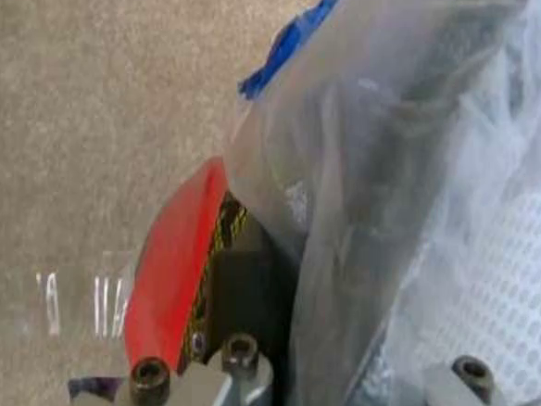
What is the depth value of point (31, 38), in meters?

It's about 0.408 meters away.

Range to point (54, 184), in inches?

About 15.9 inches from the camera.

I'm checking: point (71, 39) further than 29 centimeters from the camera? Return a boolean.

true

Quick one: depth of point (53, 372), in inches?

Approximately 15.1 inches.

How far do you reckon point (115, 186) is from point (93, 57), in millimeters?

Around 98 millimeters, point to point.

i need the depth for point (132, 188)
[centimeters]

Somewhere near 44.4 centimeters.

